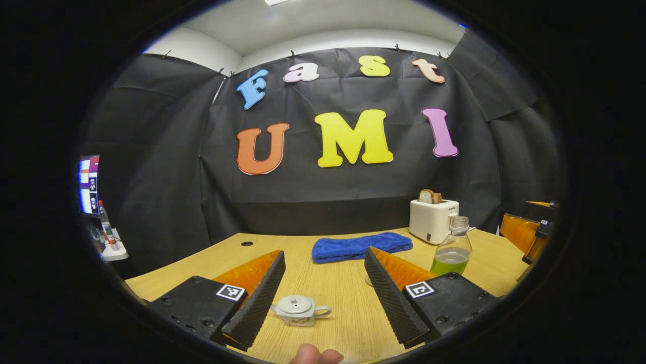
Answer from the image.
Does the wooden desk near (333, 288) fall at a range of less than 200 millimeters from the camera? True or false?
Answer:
false
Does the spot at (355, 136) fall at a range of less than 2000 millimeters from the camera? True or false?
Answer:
true
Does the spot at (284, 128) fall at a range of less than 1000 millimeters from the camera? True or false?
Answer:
true
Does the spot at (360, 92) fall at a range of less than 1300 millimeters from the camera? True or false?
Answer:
true
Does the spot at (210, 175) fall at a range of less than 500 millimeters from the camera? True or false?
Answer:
false
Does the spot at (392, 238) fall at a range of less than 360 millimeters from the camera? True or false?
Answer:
false
